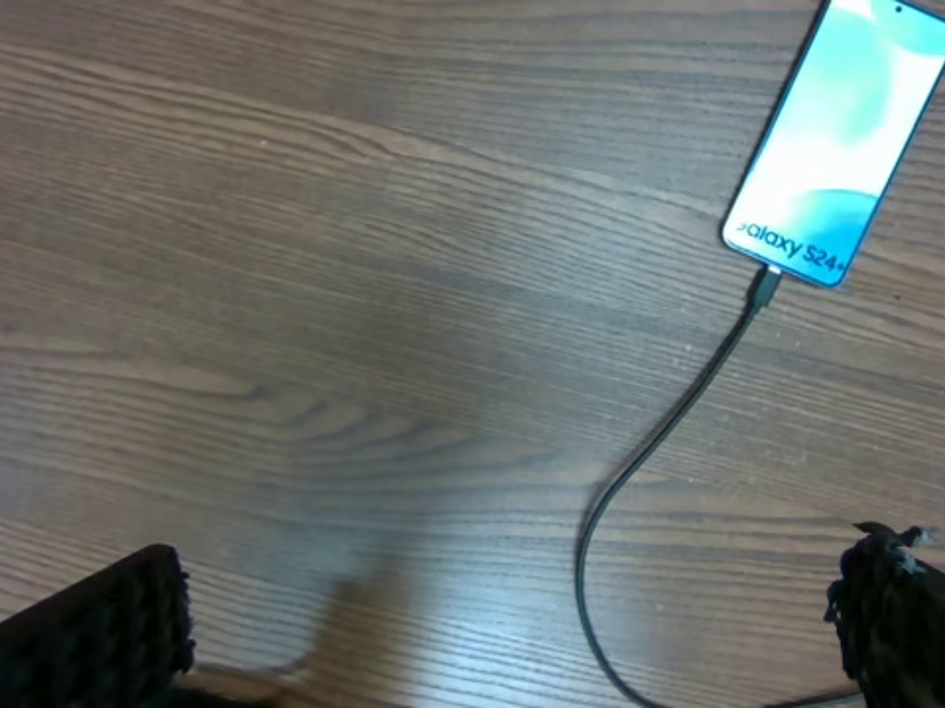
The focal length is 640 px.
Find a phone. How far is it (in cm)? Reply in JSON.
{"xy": [875, 59], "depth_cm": 34.9}
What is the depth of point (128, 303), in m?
0.376
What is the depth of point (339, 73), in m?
0.361
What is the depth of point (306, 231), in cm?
37.1
